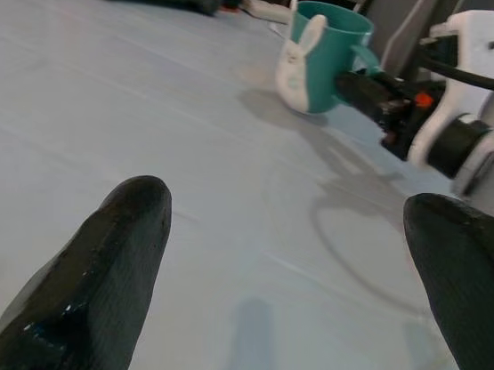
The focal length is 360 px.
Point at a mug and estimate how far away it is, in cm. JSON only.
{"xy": [321, 54], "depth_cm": 33.4}
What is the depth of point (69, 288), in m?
0.057
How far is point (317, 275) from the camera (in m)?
0.210
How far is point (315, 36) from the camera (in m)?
0.327
